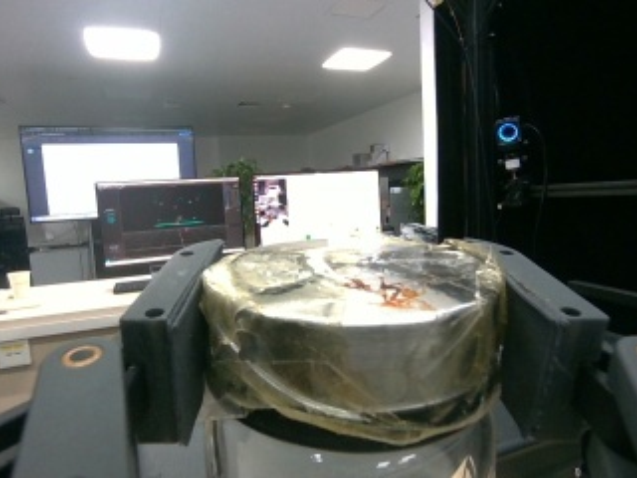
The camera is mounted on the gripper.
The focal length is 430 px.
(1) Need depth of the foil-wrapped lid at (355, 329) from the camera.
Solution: 0.07 meters
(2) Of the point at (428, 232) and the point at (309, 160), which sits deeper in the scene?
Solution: The point at (309, 160)
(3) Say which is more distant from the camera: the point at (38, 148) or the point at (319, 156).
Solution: The point at (319, 156)
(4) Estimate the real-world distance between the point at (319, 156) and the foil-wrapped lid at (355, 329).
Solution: 6.70 meters
